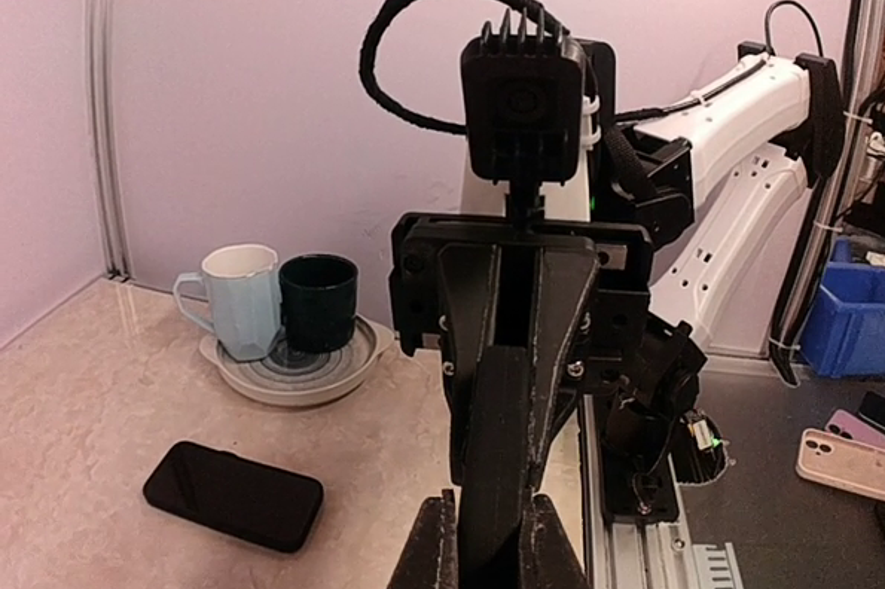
Prompt: How much does the wrist need to advance for the fingertips to be even with the black phone at pixel (259, 503)? Answer in millimeters. Digits only.
Response: 182

Prompt: Before grasping the black phone at pixel (259, 503), does the gripper need to go left? (yes/no)
Response: Yes

